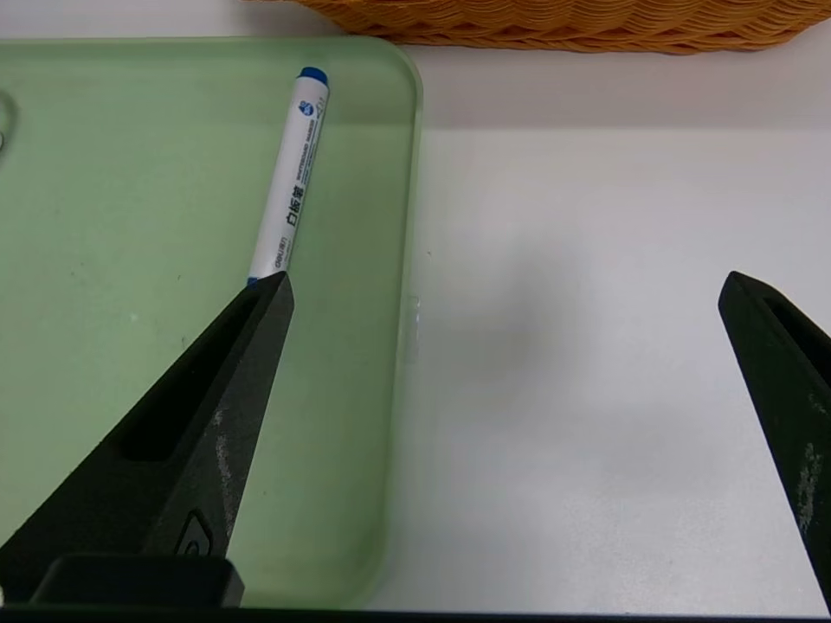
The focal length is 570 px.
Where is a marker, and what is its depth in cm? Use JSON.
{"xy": [310, 89], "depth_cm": 27.6}
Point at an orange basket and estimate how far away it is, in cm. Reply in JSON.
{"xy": [679, 27], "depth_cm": 25.4}
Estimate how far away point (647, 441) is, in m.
0.245
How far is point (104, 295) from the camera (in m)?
0.281
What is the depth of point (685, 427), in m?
0.245
